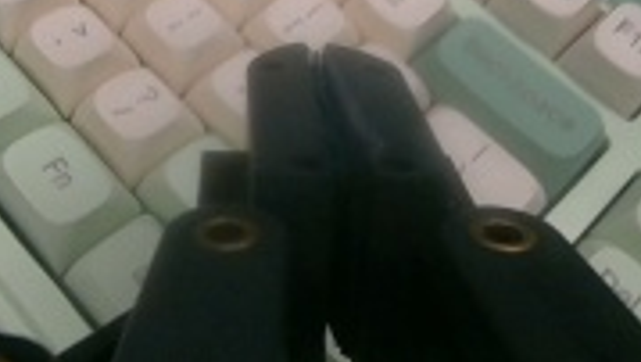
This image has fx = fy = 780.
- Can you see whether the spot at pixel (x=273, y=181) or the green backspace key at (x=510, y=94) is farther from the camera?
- The green backspace key at (x=510, y=94).
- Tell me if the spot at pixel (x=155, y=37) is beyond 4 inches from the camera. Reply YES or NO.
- YES.
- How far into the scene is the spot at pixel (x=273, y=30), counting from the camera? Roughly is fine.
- 6 inches.
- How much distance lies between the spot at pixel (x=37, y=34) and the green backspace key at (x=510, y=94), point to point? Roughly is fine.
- 3 inches.
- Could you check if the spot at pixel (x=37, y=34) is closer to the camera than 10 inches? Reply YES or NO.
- YES.
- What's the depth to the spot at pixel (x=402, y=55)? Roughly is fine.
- 6 inches.
